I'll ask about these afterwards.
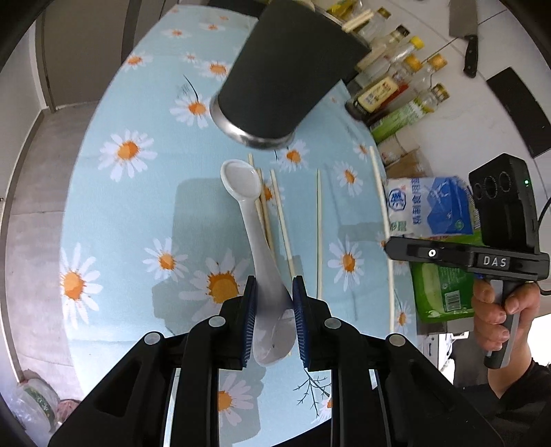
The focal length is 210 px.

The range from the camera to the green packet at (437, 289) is 28.2 cm.
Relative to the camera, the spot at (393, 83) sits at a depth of 29.1 cm.
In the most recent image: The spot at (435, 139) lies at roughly 31.6 cm from the camera.
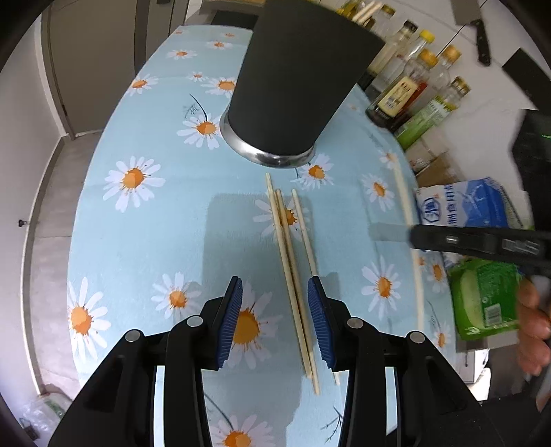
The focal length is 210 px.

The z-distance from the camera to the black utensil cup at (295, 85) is 13.8 cm.
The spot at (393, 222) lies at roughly 25.3 cm from the camera.
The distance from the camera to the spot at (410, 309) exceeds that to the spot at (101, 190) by 6.5 cm.
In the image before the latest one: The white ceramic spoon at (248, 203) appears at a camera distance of 13.0 cm.
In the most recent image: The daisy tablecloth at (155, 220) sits 15.6 cm from the camera.
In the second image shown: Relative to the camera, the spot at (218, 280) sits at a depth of 15.7 cm.
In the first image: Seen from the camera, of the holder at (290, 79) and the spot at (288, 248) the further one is the spot at (288, 248).
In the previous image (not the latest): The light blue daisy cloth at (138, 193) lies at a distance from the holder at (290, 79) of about 16.7 cm.
